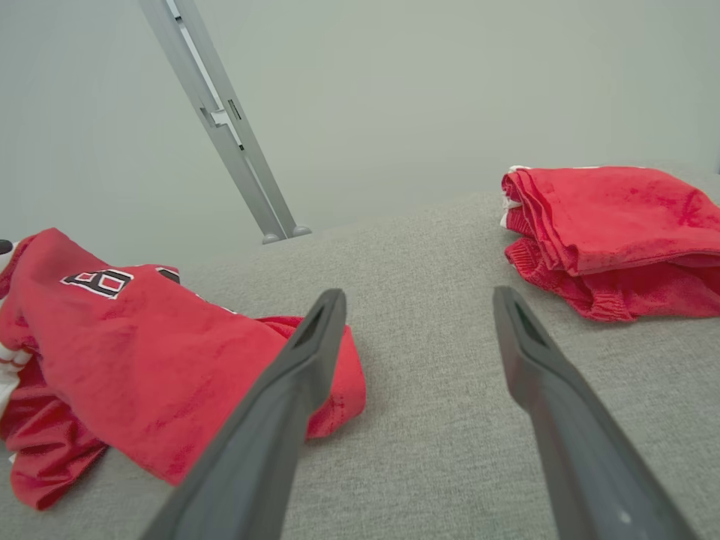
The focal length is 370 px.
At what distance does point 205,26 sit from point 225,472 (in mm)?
740

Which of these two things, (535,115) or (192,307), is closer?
(192,307)

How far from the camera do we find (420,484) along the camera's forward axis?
0.18 metres

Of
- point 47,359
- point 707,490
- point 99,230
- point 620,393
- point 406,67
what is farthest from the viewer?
point 99,230

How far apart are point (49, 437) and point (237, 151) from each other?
1.941ft

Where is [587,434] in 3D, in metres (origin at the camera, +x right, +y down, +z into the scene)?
(0.041, 0.030, 0.061)

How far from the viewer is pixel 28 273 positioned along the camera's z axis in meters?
0.27

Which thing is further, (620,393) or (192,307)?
(192,307)

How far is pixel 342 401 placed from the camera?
19.6 centimetres

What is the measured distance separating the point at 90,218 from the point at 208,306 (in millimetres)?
714

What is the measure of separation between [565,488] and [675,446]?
0.475ft

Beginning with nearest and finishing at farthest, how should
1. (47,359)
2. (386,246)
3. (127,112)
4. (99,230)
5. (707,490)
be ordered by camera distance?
(707,490) < (47,359) < (386,246) < (127,112) < (99,230)

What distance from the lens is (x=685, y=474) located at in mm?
140

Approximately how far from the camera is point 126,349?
0.24m

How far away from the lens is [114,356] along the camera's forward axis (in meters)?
0.23

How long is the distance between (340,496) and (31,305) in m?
0.23

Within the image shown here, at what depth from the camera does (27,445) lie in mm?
244

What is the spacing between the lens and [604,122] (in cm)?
66.2

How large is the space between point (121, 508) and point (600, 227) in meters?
0.33

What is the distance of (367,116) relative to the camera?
0.68 meters

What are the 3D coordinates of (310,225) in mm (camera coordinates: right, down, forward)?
(-101, -95, 811)

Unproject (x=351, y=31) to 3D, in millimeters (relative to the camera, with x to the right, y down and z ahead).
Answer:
(-13, -395, 610)

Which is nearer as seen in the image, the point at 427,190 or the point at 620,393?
the point at 620,393
